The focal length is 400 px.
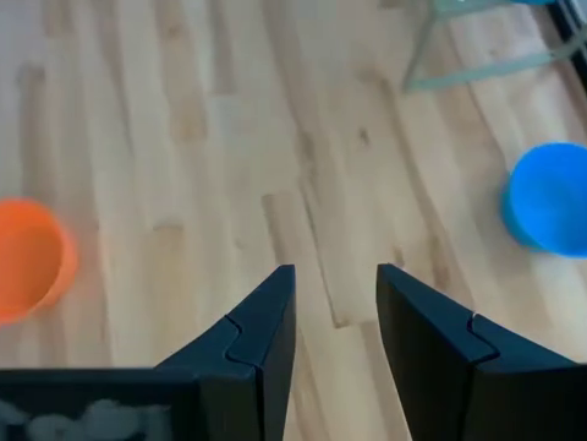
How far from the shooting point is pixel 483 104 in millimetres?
462

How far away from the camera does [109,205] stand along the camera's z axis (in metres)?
0.439

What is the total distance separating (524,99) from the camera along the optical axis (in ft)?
1.518

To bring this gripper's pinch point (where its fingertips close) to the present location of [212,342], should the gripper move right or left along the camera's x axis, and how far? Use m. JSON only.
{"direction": "left", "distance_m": 0.028}

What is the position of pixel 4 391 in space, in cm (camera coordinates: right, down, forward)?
(-2.5, 1.5, 3.5)

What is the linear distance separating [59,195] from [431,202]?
0.409 metres

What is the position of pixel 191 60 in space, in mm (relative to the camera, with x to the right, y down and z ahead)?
(-123, -193, 483)

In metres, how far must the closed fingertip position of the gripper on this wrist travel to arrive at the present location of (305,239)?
0.317

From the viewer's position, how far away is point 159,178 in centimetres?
44.6

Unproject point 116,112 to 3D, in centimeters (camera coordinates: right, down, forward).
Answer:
(-20.5, -12.6, 46.7)

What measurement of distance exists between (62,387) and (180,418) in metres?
0.010

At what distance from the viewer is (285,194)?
17.27 inches

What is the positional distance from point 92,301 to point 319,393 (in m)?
0.248

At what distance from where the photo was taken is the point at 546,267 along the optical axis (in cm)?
41.2

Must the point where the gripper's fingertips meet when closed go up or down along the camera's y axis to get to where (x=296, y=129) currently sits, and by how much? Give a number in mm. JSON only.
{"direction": "up", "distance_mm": 123}

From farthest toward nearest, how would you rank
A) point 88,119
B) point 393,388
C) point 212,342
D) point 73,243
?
point 88,119 > point 73,243 > point 393,388 > point 212,342

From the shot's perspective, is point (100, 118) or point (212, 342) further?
point (100, 118)

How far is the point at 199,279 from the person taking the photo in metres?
0.417

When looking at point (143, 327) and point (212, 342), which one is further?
point (143, 327)

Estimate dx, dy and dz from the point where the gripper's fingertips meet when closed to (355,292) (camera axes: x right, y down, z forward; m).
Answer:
(0.050, 0.056, 0.302)

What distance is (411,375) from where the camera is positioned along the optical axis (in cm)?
8.3

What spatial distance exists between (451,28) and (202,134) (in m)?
0.336

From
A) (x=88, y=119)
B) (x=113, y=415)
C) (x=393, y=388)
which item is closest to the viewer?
(x=113, y=415)

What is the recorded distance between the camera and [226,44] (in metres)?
0.488

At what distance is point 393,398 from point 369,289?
107mm

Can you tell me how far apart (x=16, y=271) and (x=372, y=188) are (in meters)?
0.386

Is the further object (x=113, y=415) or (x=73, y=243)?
(x=73, y=243)
